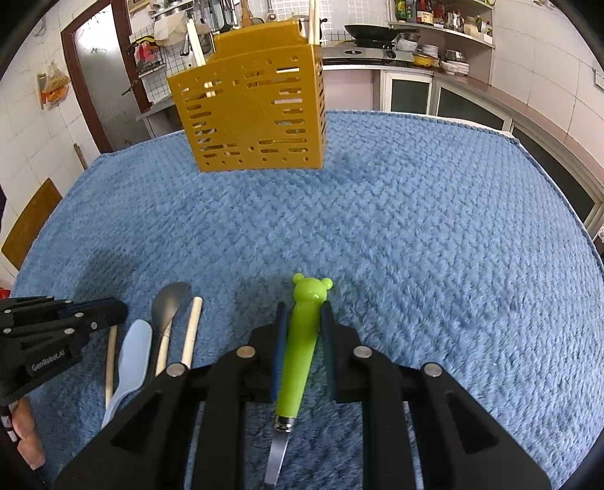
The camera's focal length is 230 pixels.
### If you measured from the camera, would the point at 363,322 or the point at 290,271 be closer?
point at 363,322

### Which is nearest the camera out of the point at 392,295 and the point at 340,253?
point at 392,295

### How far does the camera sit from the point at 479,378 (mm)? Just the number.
93

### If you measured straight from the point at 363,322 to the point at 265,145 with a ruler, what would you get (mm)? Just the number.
191

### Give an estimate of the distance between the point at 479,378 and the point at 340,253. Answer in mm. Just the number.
131

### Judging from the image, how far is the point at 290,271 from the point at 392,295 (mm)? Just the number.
70

